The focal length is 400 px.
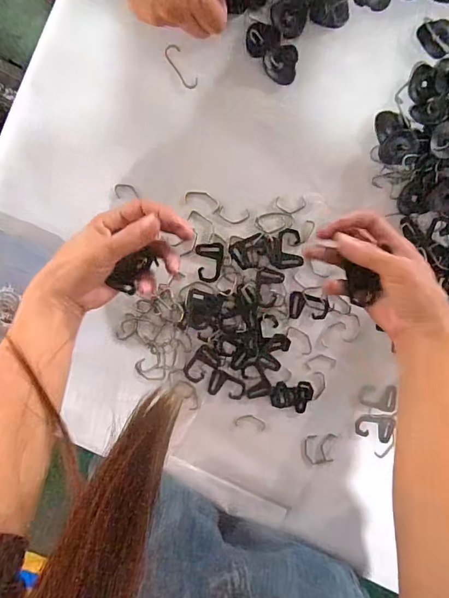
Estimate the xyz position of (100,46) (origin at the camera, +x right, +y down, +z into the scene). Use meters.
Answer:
(-0.121, -0.247, 0.393)

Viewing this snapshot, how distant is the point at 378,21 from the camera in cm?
39.8

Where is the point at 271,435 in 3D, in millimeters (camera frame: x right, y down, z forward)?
(55, 158, 465)

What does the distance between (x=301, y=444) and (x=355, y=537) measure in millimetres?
123

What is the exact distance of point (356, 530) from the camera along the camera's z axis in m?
0.465

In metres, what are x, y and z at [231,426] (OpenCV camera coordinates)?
(0.008, 0.147, 0.463)

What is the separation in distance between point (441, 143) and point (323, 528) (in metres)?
0.439

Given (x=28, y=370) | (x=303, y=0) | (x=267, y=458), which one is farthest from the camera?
(x=267, y=458)

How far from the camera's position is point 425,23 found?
39.8 cm

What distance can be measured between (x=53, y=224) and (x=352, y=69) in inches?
13.56

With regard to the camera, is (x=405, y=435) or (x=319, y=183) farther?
(x=319, y=183)

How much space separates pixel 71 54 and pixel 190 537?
48.6 cm

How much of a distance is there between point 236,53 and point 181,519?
1.570ft

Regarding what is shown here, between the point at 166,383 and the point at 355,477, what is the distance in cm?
24.4

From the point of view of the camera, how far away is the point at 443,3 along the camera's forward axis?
1.295 ft

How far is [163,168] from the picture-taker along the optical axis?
0.425m

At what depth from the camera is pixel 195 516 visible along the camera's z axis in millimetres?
426

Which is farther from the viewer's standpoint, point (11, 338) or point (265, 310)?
point (265, 310)

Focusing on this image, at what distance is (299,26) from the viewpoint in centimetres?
39.6

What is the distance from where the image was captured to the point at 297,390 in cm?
45.5

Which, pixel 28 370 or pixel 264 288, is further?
pixel 264 288

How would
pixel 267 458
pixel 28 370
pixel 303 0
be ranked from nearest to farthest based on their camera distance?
pixel 28 370, pixel 303 0, pixel 267 458

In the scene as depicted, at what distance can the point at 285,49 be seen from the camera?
401 mm
